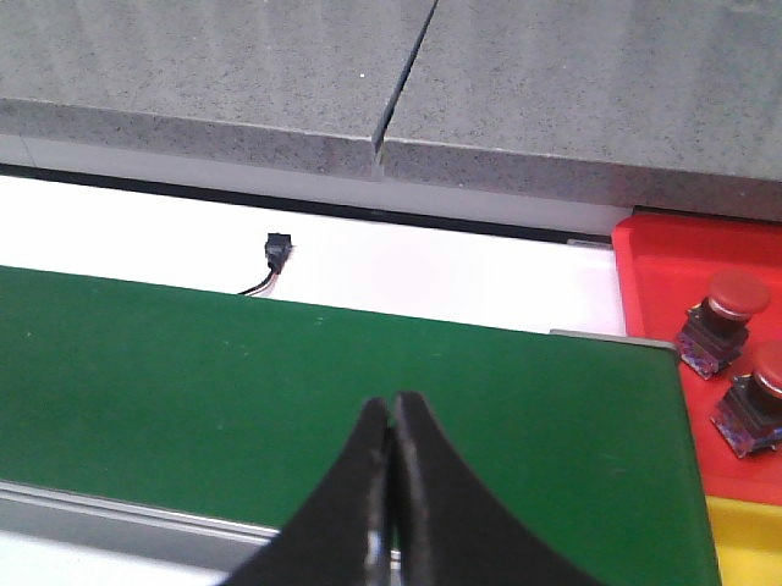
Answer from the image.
The red button at (737, 289) lies to the gripper's right.
In the gripper frame, the vertical correction needed to align with the yellow tray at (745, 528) is 0.183 m down.
The TCP must translate sideways to align with the yellow tray, by 0.200 m right.
